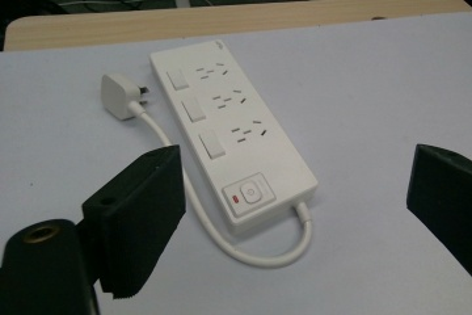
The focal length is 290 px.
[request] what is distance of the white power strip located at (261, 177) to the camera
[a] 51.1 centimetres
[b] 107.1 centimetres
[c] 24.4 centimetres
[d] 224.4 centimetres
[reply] c
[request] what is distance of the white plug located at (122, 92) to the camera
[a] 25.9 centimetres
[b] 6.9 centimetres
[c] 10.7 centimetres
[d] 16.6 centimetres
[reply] a
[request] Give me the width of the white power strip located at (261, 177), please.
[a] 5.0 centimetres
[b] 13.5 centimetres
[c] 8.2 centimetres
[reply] c
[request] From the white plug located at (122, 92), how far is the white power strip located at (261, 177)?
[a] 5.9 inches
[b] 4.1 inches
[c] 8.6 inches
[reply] a
